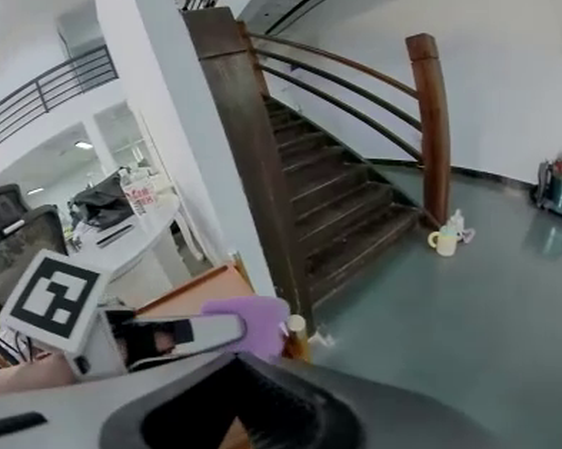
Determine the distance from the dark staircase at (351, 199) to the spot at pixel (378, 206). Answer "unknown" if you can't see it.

0.2 m

